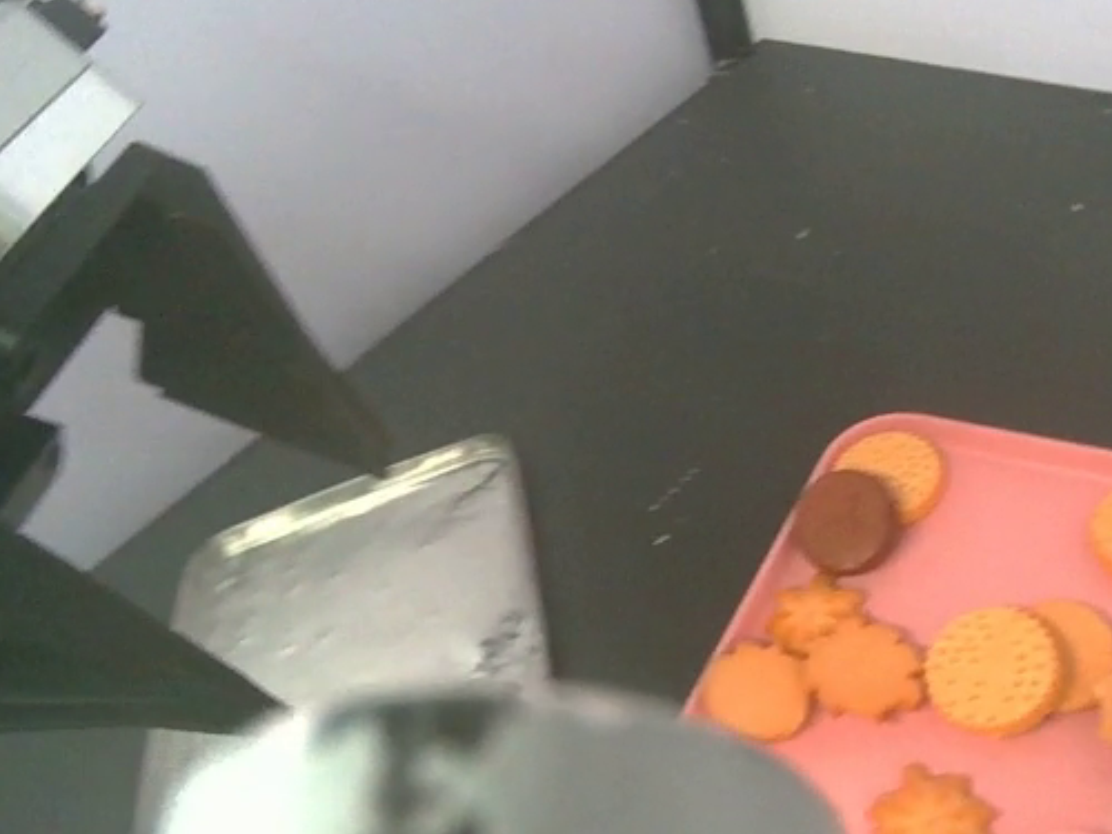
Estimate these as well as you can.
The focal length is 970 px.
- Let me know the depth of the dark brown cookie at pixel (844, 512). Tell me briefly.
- Approximately 39.4 cm.
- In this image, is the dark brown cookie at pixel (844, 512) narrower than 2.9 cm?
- No
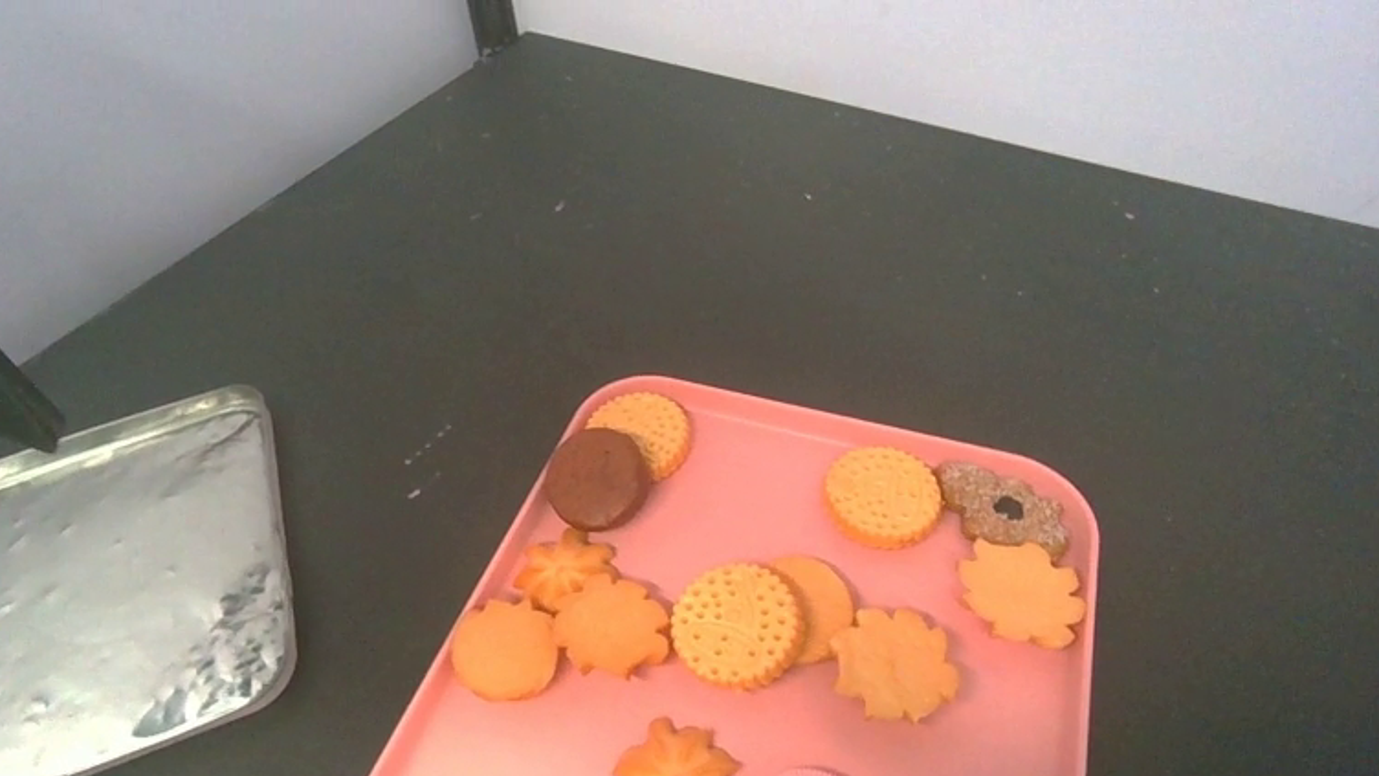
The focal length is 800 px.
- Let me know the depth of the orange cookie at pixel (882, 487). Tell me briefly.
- Approximately 32.7 cm.
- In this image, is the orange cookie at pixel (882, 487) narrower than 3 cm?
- No
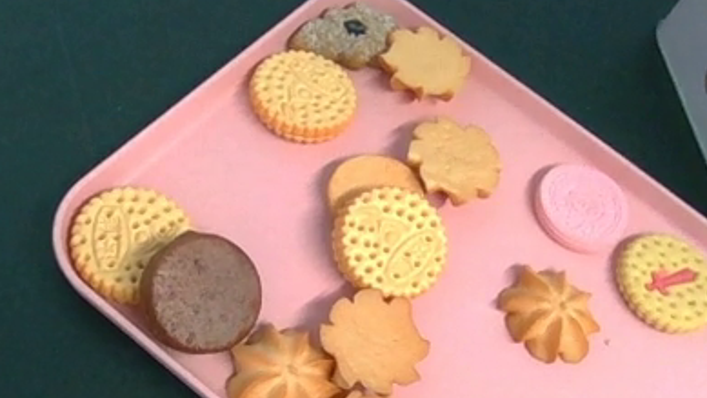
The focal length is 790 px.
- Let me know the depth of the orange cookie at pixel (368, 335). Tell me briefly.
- Approximately 29.9 cm.
